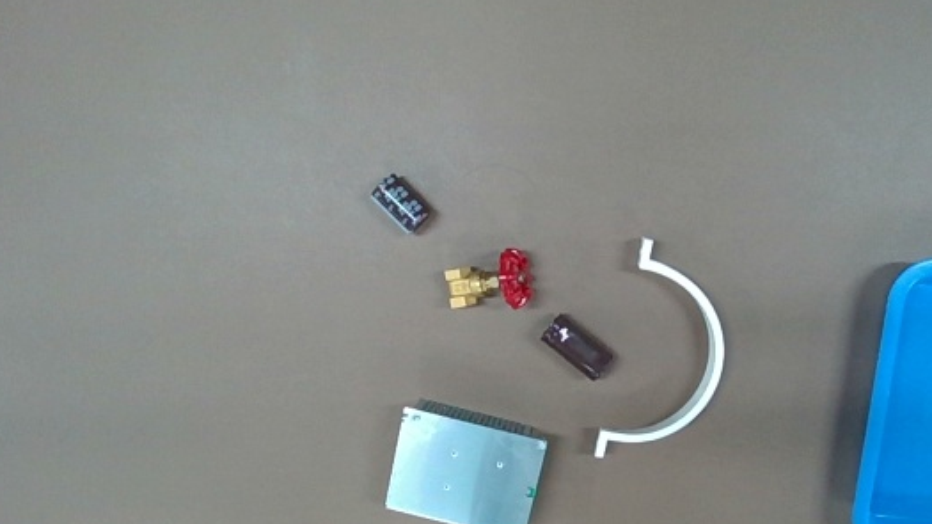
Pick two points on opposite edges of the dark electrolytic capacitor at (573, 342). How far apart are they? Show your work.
Physical size ≈ 6.5 cm
Edges: (550, 324), (608, 370)
Size in pixels = √((608 - 550)² + (370 - 324)²) = 74 px
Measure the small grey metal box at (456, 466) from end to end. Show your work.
Physical size ≈ 12.8 cm
Edges: (397, 451), (536, 486)
Size in pixels = √((536 - 397)² + (486 - 451)²) = 143 px
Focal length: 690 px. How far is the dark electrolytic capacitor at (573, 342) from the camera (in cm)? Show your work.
Depth = focal length × physical size / size in pixels = 690 × 6.5 / 74 = 60.6 cm
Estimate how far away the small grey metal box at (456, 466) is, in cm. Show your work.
Depth = focal length × physical size / size in pixels = 690 × 12.8 / 143 = 61.8 cm
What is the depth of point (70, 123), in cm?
61.6
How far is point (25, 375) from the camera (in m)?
0.663
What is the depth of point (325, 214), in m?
0.618
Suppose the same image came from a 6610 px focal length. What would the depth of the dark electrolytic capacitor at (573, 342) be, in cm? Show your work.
Depth = focal length × physical size / size in pixels = 6610 × 6.5 / 74 = 580.6 cm
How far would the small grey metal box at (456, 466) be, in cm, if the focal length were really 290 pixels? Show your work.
Depth = focal length × physical size / size in pixels = 290 × 12.8 / 143 = 26.0 cm
